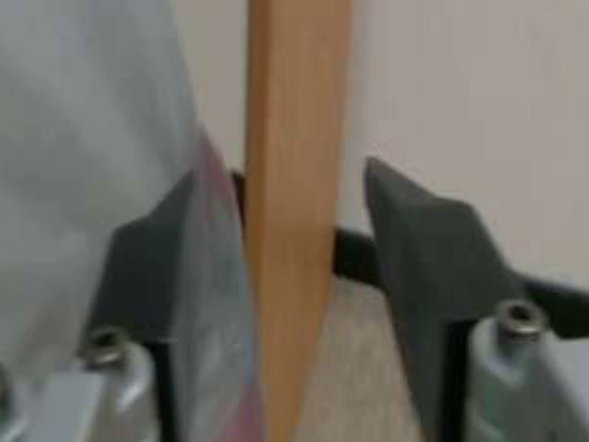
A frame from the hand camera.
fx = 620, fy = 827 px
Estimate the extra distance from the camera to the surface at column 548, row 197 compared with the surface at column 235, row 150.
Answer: 310mm.
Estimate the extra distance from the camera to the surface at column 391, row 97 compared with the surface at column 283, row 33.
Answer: 321mm.
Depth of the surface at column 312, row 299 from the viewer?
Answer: 625mm.
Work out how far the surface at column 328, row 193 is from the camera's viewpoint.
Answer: 644mm.
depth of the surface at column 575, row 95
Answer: 640mm.
